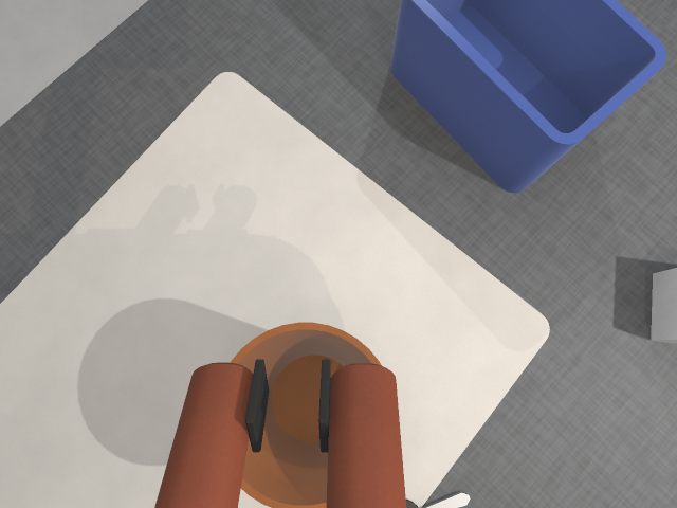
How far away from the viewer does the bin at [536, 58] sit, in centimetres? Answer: 31.6cm
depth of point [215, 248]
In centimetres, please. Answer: 30.6cm
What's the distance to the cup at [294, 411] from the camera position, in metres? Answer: 0.285m
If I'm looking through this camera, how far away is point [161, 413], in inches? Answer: 11.4in
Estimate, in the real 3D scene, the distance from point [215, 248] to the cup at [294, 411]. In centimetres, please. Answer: 10.4cm
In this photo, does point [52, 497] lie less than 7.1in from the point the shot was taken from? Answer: no
